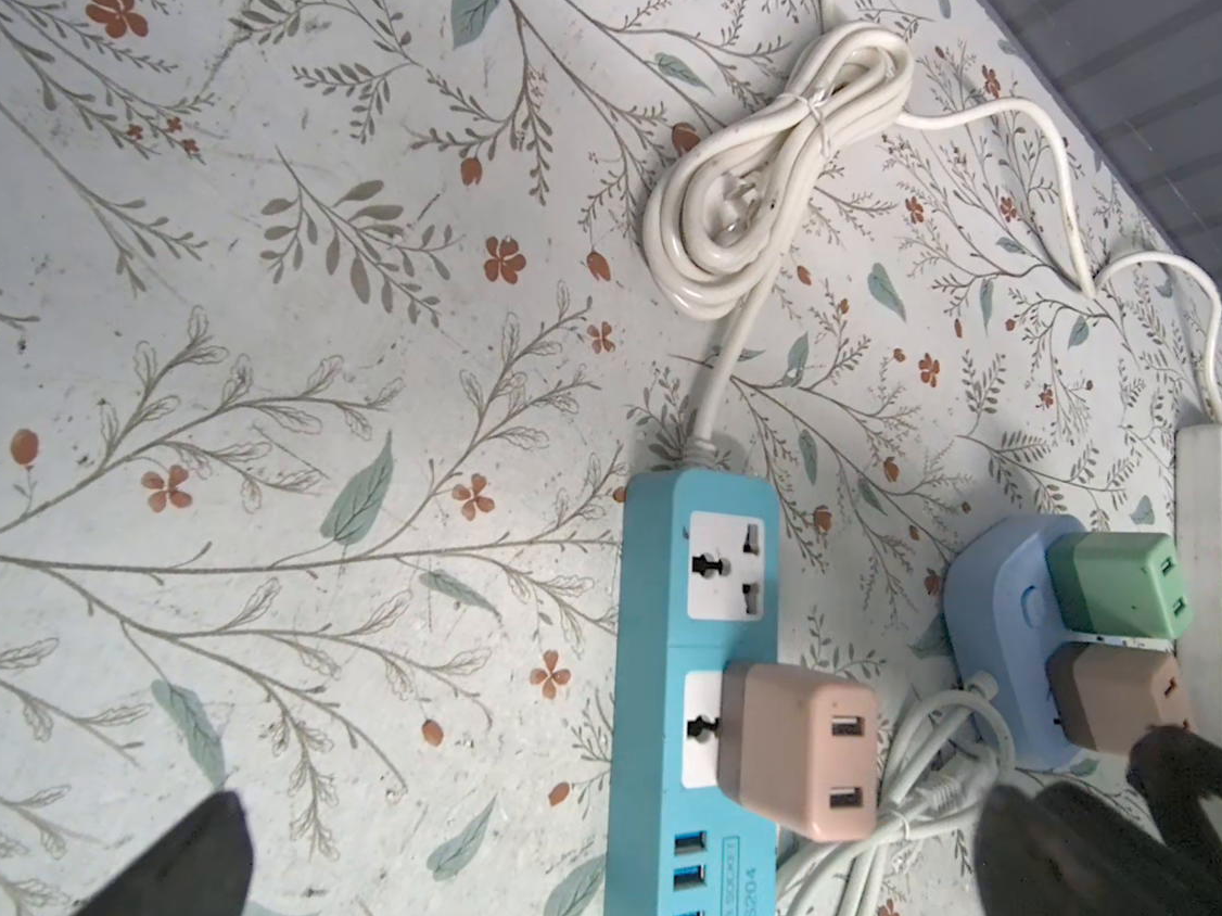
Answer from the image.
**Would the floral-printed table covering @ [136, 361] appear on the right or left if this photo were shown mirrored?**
Right

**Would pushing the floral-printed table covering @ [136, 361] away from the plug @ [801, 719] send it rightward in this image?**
No

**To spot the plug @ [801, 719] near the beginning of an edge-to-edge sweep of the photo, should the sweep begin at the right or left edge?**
Right

